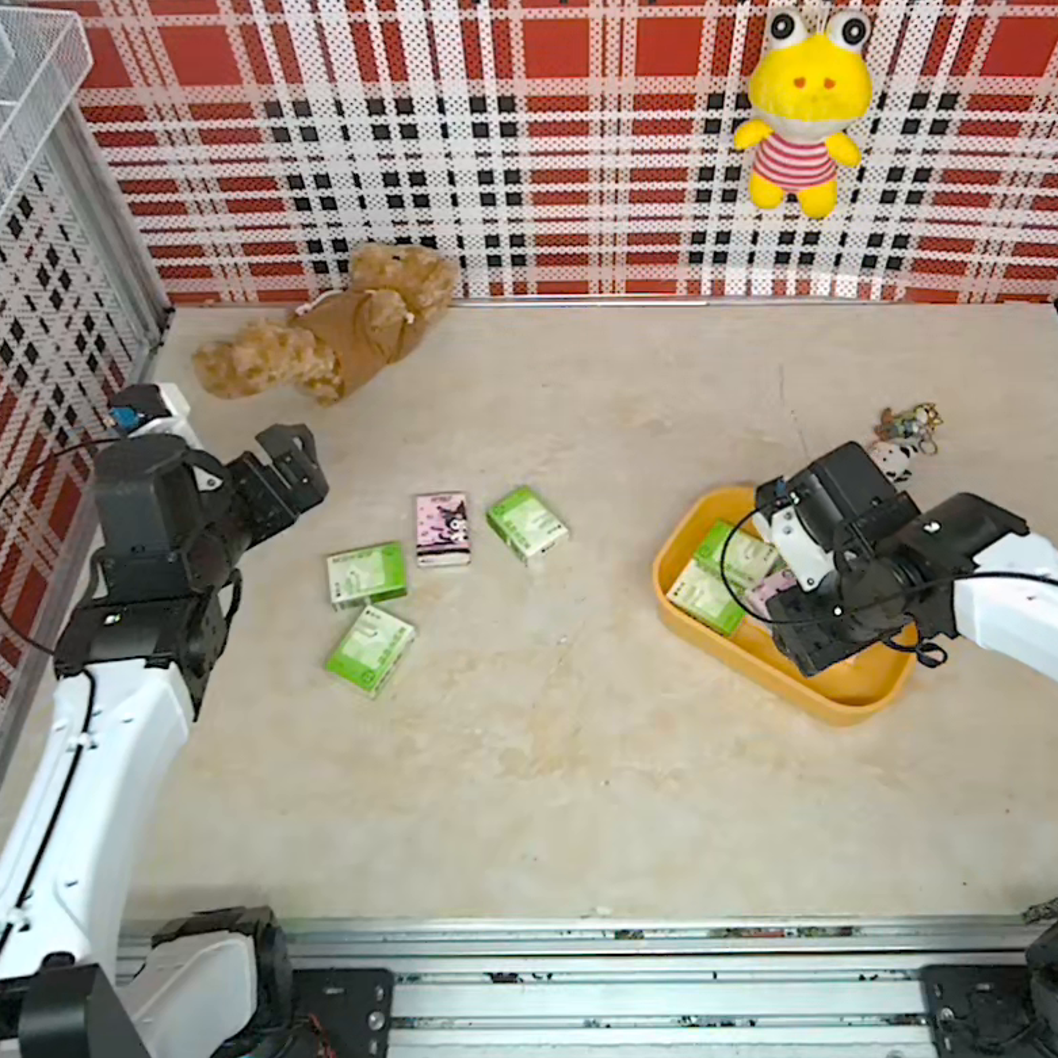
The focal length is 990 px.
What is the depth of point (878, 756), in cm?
89.7
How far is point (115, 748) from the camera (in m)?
0.506
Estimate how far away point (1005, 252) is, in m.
1.229
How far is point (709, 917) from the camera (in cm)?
81.6
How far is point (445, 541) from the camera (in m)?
0.999
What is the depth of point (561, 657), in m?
0.947
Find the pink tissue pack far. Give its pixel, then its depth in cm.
(442, 522), 101.2 cm
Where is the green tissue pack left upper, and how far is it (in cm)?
(370, 573), 97.3 cm
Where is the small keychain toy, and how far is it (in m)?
(921, 421), 1.105 m
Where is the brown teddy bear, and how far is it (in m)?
(392, 295), 1.069 m
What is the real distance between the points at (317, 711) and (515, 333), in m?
0.511
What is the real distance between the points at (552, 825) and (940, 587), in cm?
43.2
